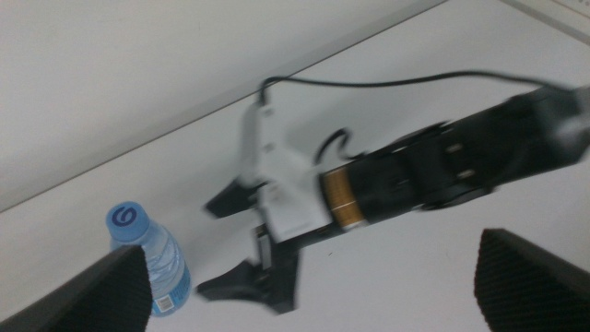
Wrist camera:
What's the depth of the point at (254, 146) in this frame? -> 32.9cm
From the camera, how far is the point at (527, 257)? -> 9.3cm
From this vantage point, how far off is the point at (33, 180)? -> 59.1cm
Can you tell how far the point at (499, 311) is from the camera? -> 9.1cm
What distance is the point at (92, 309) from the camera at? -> 8.5cm
